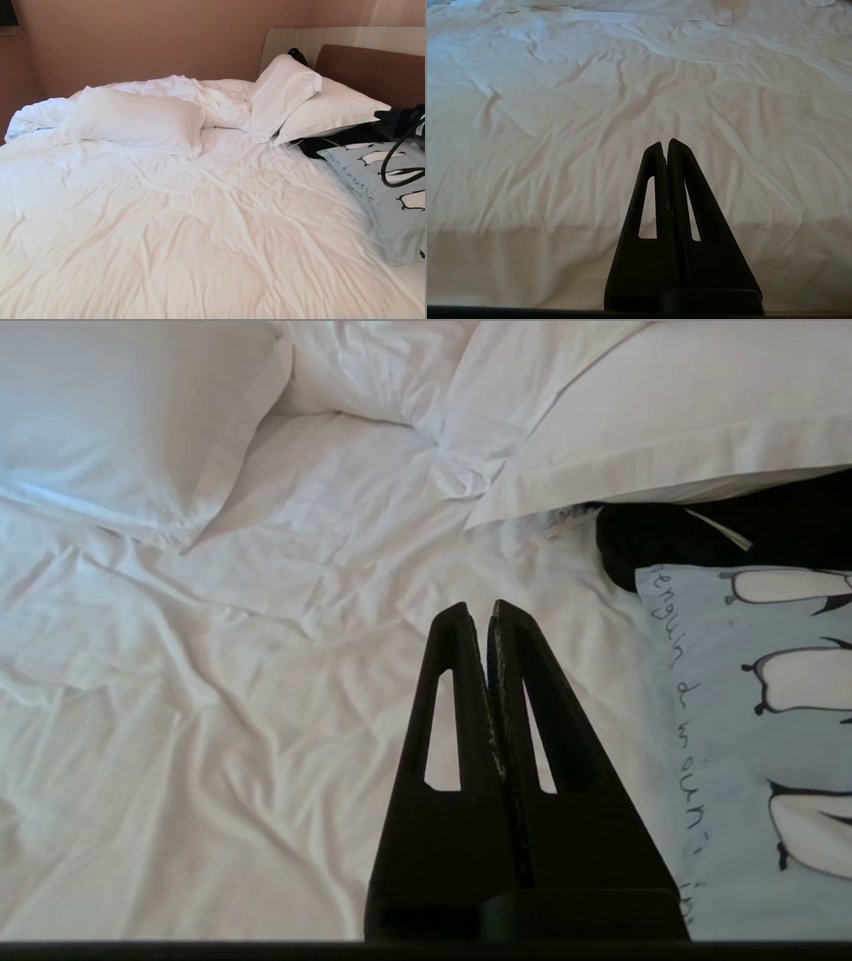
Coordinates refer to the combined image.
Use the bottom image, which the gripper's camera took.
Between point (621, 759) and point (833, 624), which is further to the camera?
point (621, 759)

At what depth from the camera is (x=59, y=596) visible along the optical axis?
0.682 metres

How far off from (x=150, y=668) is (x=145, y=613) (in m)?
0.091

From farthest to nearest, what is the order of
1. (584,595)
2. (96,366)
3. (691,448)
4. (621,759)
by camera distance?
(96,366) → (584,595) → (691,448) → (621,759)

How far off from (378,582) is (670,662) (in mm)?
333

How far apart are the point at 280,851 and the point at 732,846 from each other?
326mm

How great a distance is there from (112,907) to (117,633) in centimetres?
30.2

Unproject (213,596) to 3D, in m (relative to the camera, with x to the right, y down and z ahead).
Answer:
(-0.244, -0.052, 0.666)

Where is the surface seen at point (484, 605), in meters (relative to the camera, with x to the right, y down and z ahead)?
(0.065, -0.040, 0.636)

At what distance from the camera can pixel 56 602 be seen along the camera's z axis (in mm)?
675

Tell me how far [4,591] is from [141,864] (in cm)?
43.6

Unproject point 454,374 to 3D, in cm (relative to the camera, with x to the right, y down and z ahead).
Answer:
(4.2, -38.7, 83.2)

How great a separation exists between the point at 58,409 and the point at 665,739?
33.82 inches

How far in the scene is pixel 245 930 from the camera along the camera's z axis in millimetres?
417

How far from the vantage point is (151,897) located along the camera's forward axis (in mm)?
435

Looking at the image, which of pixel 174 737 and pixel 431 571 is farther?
pixel 431 571

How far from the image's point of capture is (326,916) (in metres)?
0.420

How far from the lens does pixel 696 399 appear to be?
0.550 meters

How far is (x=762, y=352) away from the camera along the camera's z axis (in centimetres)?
52.6

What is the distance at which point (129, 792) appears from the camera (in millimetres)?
498

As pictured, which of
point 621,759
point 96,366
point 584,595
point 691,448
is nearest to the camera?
point 621,759

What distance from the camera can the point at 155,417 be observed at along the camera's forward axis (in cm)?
77.4
